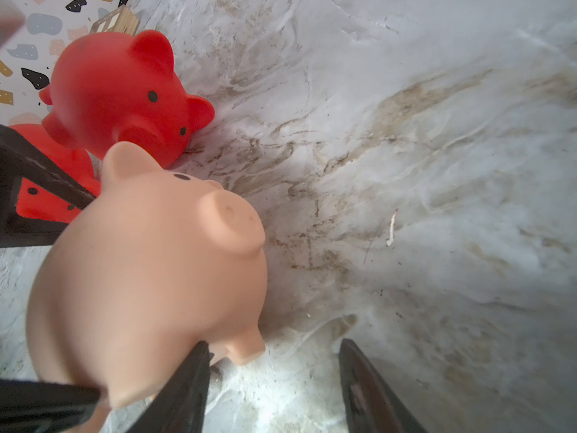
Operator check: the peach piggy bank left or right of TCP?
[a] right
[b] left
b

